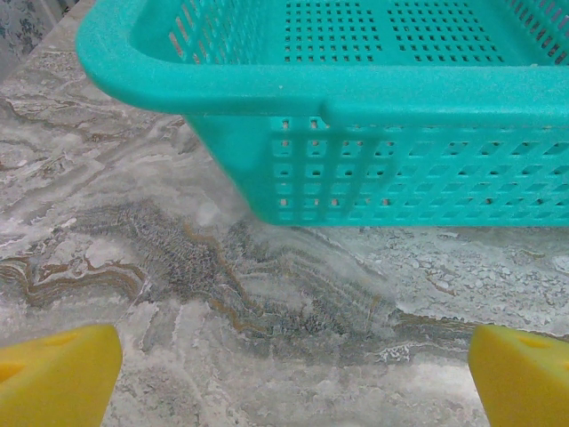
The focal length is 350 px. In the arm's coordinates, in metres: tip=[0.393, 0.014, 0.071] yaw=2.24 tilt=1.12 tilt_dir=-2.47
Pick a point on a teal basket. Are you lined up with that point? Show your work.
Teal basket: at (362, 111)
Spot straight below the gripper: (294, 389)
Offset right in the image: about 0.015 m
Offset up in the image: about 0.032 m
Image right, in the arm's axes = (cos(yaw), sin(yaw)) = (cos(2.24), sin(2.24)) = (-0.620, 0.784)
Image up, in the arm's axes = (-sin(yaw), cos(yaw)) = (-0.784, -0.620)
Move = offset right * image right + offset up * image up = 0.015 * (-0.620, 0.784) + 0.032 * (-0.784, -0.620) = (-0.034, -0.008) m
New position = tip + move = (0.393, 0.014) + (-0.034, -0.008) = (0.359, 0.006) m
Distance to move = sqrt((-0.034)^2 + (-0.008)^2) = 0.035 m
Lined up (within 0.02 m)? 0.035 >= 0.02, so no
